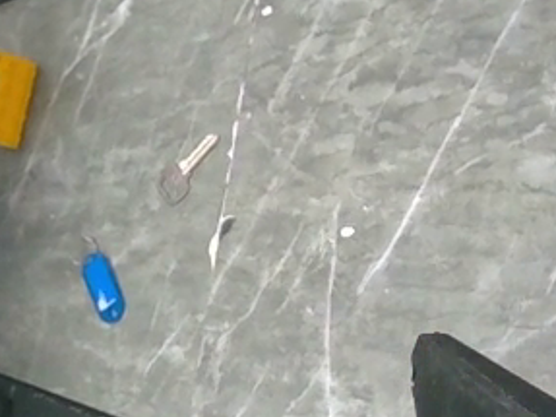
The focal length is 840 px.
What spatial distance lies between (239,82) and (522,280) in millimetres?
202

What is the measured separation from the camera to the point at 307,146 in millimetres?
467

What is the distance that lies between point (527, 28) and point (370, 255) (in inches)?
5.14

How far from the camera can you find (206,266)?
19.45 inches

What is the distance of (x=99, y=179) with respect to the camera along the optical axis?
0.555m

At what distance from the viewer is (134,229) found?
532 mm

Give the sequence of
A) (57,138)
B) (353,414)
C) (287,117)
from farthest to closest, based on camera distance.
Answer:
(57,138) → (287,117) → (353,414)

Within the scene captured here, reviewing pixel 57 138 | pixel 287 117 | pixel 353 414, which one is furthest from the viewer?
pixel 57 138

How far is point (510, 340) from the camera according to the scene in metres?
0.390

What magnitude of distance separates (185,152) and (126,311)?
10.7 cm

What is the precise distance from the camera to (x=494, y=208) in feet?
1.321

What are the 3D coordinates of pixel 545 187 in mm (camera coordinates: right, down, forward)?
(119, -9, 391)

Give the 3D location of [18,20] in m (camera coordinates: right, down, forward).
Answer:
(-0.199, -0.143, 0.630)

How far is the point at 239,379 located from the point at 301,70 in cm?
17.5

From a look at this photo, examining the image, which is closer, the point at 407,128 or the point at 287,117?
the point at 407,128

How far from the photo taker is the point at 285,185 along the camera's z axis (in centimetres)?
47.1

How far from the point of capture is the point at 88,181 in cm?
56.2

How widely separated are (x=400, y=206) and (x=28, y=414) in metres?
0.303

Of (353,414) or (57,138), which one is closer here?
(353,414)

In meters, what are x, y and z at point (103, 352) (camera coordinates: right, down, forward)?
(-0.113, 0.093, 0.532)

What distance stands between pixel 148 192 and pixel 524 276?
24.1cm

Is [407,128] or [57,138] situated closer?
[407,128]

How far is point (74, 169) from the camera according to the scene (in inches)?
22.52
